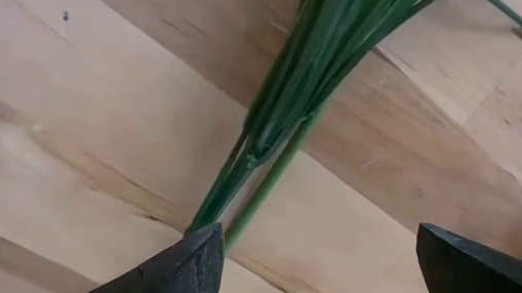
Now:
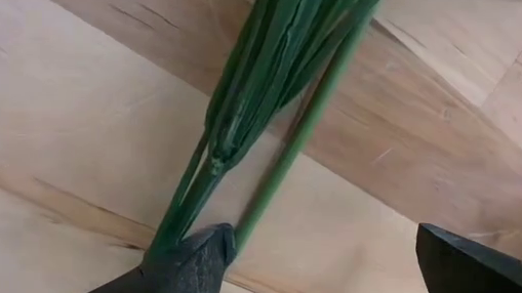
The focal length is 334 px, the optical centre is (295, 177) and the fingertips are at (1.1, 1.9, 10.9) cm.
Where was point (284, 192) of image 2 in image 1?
[285, 184]
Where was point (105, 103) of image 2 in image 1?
[149, 96]
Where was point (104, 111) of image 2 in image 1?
[147, 102]
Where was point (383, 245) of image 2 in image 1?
[370, 242]
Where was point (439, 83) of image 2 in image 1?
[426, 101]
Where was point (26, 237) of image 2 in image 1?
[68, 198]
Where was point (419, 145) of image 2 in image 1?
[407, 154]
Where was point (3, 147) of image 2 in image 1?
[62, 123]
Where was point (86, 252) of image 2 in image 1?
[114, 217]
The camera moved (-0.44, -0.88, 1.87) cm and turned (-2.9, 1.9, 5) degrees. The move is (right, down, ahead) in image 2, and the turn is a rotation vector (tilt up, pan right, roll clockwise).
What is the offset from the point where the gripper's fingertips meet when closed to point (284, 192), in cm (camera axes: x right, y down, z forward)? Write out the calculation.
Match in image 1: (285, 184)
Lens distortion: small
With the camera's turn undone = (285, 184) rotated by (2.9, -1.9, -5) degrees = (274, 168)
Disparity in y = 168 - 192 = -24 px
Pixels from centre = 168 - 177 = -9 px
Depth = (focal length * move down - pixels from centre * move ahead) / disparity = (334 * (-0.88) - (-9) * 1.87) / (-24) = (-293.92 - (-16.83)) / (-24) = -277.09 / (-24) = 11.5 cm
Right of the camera = (x - centre x) * depth / focal length = (284 - 295) * 11.5 / 334 = -0.4 cm
Down from the camera = (y - centre y) * depth / focal length = (192 - 177) * 11.5 / 334 = 0.5 cm
Offset = (right, down, depth) - fingertips = (-0.4, 0.5, 11.5) - (1.1, 1.9, 10.9) = (-1.5, -1.4, 0.6) cm
Between the fingers? maybe
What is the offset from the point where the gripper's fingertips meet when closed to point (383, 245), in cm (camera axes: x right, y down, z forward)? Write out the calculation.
Match in image 1: (370, 242)
Lens distortion: small
With the camera's turn undone = (370, 242) rotated by (2.9, -1.9, -5) degrees = (362, 218)
Disparity in y = 218 - 245 = -27 px
Pixels from centre = 218 - 177 = 41 px
Depth = (focal length * move down - pixels from centre * move ahead) / disparity = (334 * (-0.88) - 41 * 1.87) / (-27) = (-293.92 - 76.67) / (-27) = -370.59 / (-27) = 13.7 cm
Right of the camera = (x - centre x) * depth / focal length = (383 - 295) * 13.7 / 334 = 3.6 cm
Down from the camera = (y - centre y) * depth / focal length = (245 - 177) * 13.7 / 334 = 2.8 cm
Offset = (right, down, depth) - fingertips = (3.6, 2.8, 13.7) - (1.1, 1.9, 10.9) = (2.5, 0.9, 2.8) cm
Between the fingers? no
